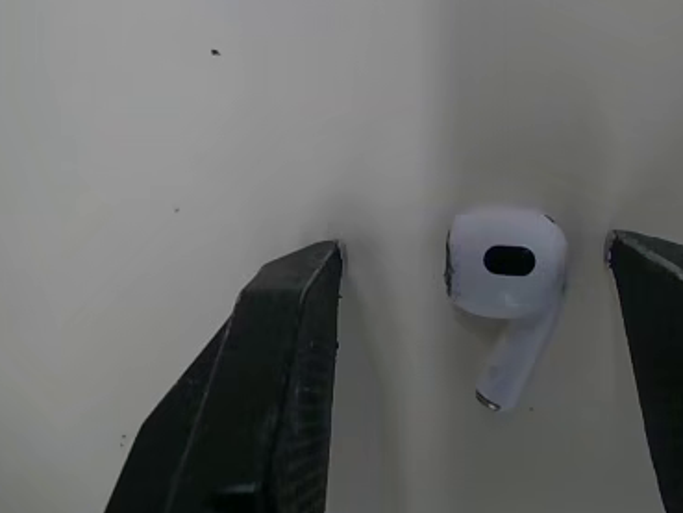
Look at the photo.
Taking depth into account, what's the distance between point (517, 158) and point (465, 443)? In inches, please.
1.7 in
Taking depth into account, what's the distance between point (254, 112) and point (530, 280)? In inches, please.
1.7 in
Taking depth into account, what's the distance between point (639, 312) and point (619, 112)? In inches, please.
1.0 in
How far away from the viewer does point (626, 134) sit? In inches, please.
3.7 in
Is point (639, 312) at less than 9 in from the camera? (Y/N)
Y
8 in — is point (465, 443) closer than that to the camera? (Y/N)
Y
What's the z-distance of point (517, 158) from the camera? In inches, please.
3.8 in
Give me the depth of point (254, 112). In inches, please.
3.9 in
